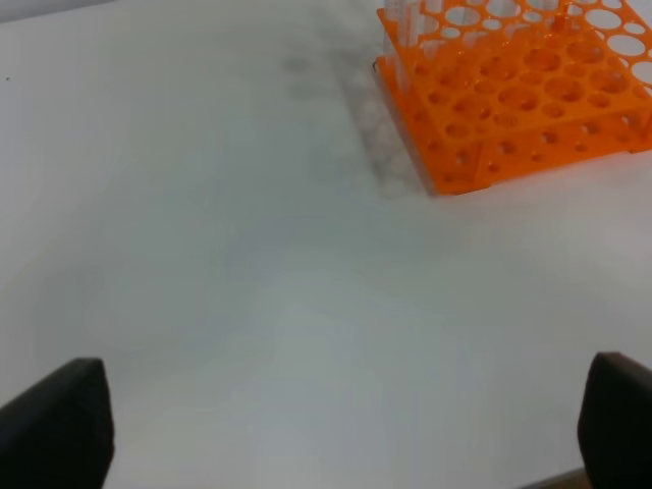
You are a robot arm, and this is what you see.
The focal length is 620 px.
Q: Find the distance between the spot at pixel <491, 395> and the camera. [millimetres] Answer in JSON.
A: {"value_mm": 343}
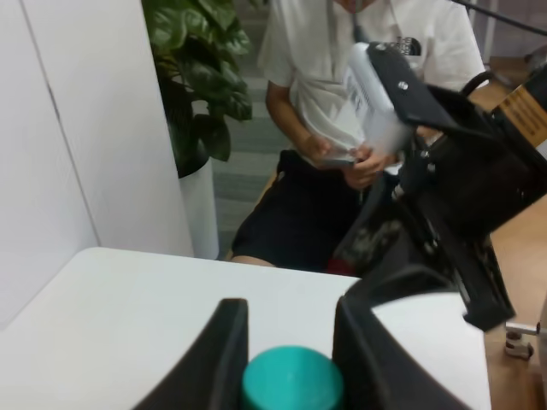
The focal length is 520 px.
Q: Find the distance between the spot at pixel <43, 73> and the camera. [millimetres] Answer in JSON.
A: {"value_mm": 684}
